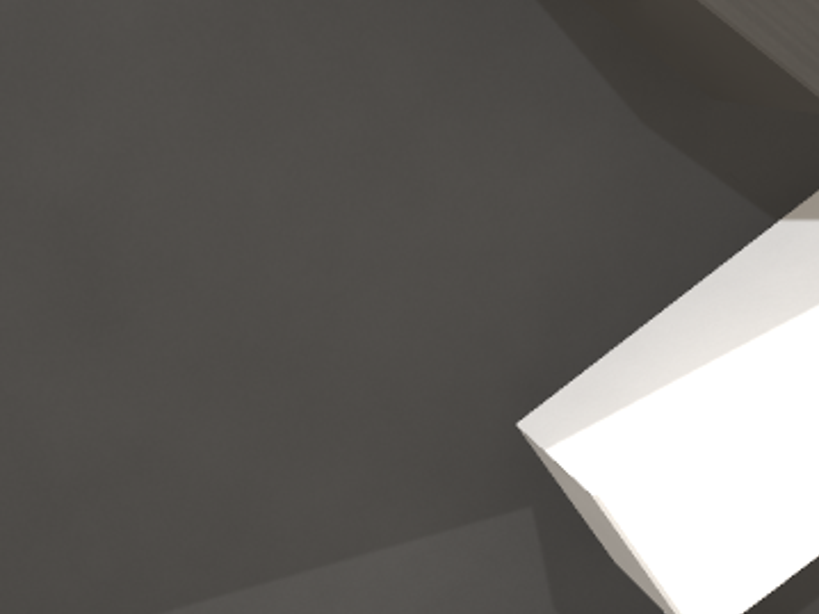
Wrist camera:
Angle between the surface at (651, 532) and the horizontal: 0°
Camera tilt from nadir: 23°
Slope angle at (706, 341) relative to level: 90°
